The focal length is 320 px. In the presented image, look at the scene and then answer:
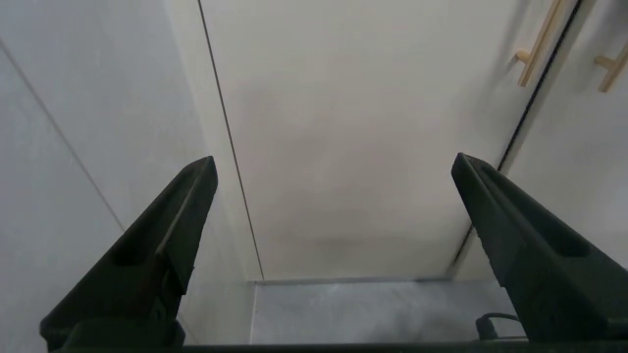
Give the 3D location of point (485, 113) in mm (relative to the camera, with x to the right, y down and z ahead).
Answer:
(224, -88, 409)

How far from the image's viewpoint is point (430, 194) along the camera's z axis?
1.706 feet

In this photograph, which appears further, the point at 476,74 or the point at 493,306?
the point at 493,306

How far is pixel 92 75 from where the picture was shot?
0.20 metres

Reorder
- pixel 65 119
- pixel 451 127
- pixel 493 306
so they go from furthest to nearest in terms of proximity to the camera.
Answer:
1. pixel 493 306
2. pixel 451 127
3. pixel 65 119

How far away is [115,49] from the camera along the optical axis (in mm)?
219

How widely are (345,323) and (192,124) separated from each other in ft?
1.87

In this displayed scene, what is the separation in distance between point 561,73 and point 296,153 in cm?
33.6

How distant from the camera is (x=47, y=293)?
0.17m

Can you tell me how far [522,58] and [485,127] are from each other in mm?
97

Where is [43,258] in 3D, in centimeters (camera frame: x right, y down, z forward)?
(-13.9, 4.0, 16.5)

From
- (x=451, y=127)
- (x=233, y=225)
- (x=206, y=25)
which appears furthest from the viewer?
(x=233, y=225)

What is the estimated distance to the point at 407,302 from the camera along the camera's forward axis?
76.0 centimetres

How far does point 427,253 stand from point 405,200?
188 millimetres

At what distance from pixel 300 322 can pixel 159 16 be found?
0.65m

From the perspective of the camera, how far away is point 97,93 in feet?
0.67

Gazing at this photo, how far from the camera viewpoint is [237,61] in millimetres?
341

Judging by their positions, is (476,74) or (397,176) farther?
(397,176)

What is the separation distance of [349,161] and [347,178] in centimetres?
3.6

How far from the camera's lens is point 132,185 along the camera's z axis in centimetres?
24.4

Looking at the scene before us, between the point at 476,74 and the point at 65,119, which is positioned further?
the point at 476,74

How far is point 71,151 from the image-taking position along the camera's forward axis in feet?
0.60

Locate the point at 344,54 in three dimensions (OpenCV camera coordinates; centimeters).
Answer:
(3.6, -13.6, 34.3)
